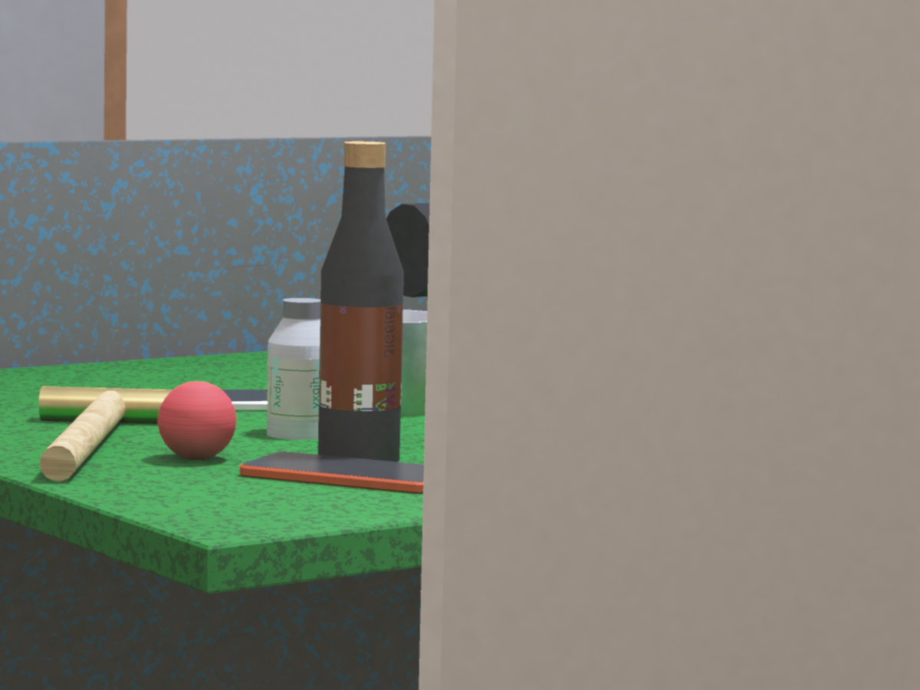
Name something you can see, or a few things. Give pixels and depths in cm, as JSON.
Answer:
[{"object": "ball", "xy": [197, 420], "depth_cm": 194.9}, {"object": "bottle", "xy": [361, 320], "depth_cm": 195.7}]

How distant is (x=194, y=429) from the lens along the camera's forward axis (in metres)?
1.950

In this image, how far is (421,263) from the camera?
7.484 ft

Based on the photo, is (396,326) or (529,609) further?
(396,326)

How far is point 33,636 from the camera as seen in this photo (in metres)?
2.497

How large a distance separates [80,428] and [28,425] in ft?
0.571

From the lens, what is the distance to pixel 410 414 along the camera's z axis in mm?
2207

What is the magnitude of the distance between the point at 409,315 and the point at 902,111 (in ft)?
2.374

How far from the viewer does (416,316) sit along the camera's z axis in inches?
89.07

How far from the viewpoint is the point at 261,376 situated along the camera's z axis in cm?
241.4

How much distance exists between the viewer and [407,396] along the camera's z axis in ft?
7.223

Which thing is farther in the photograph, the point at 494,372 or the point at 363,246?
the point at 363,246

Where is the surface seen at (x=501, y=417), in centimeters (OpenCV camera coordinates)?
(2.2, 3.9, 146.6)

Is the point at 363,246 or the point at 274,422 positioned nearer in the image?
the point at 363,246

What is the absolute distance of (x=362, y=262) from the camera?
195.5 cm

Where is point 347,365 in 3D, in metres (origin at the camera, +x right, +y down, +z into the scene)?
(-0.081, 0.015, 1.963)

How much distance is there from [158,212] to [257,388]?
26.2cm

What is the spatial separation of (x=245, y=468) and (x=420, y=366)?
0.318 meters
